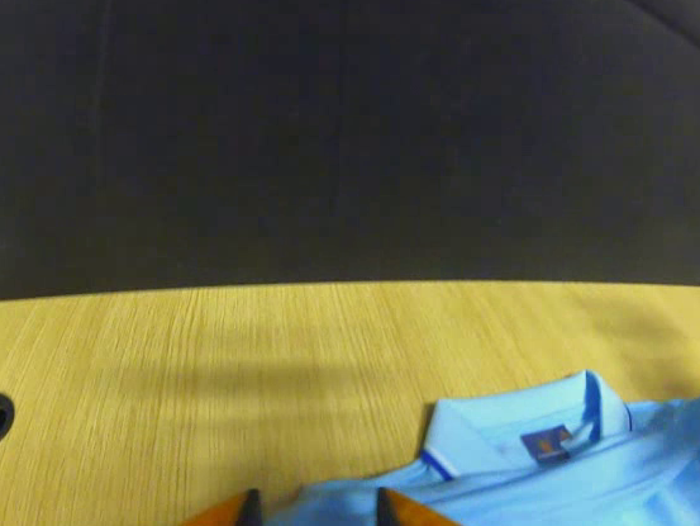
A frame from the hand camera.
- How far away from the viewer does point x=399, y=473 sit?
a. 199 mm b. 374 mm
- a. 199 mm
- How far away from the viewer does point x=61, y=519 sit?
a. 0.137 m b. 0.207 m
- a. 0.137 m
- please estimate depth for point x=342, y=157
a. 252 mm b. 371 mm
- a. 252 mm
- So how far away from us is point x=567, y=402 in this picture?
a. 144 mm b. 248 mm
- b. 248 mm
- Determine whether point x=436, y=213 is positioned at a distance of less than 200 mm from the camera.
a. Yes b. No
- b. No
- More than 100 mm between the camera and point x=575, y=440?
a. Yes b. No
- a. Yes
